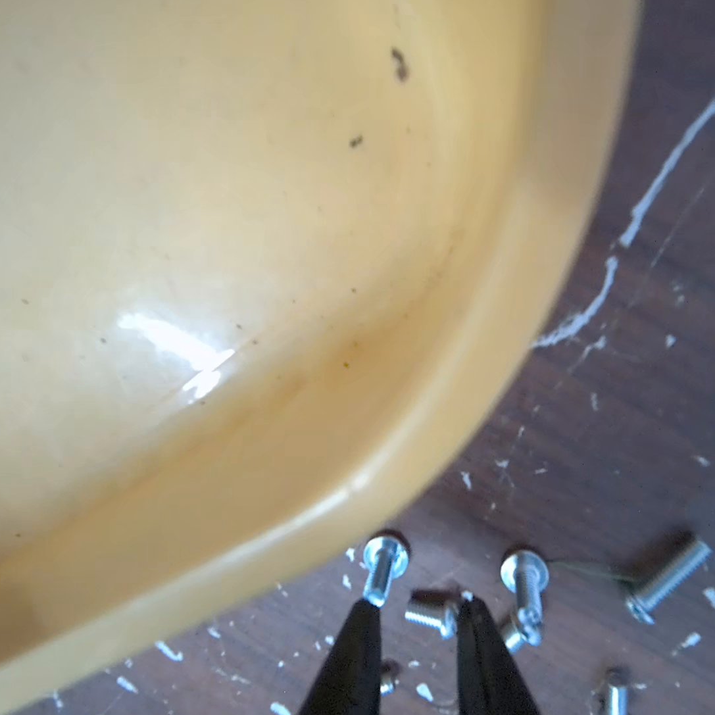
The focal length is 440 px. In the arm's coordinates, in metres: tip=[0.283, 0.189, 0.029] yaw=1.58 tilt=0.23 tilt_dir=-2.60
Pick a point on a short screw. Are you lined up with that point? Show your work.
Short screw: pixel (523, 570)
Spot straight below the gripper: (423, 563)
Gap right in the picture ~ 0.025 m
Gap up in the picture ~ 0.002 m
Picture right, in the arm's axes = (cos(yaw), sin(yaw)) = (cos(1.58), sin(1.58)) = (-0.009, 1.000)
Picture up, in the arm's axes = (-sin(yaw), cos(yaw)) = (-1.000, -0.009)
Move = gap right * picture right + gap up * picture up = 0.025 * (-0.009, 1.000) + 0.002 * (-1.000, -0.009) = (-0.002, 0.025) m
New position = tip + move = (0.283, 0.189) + (-0.002, 0.025) = (0.281, 0.214) m
Distance to move = sqrt((-0.002)**2 + 0.025**2) = 0.025 m
Lined up (within 0.02 m)? 0.025 >= 0.02, so no
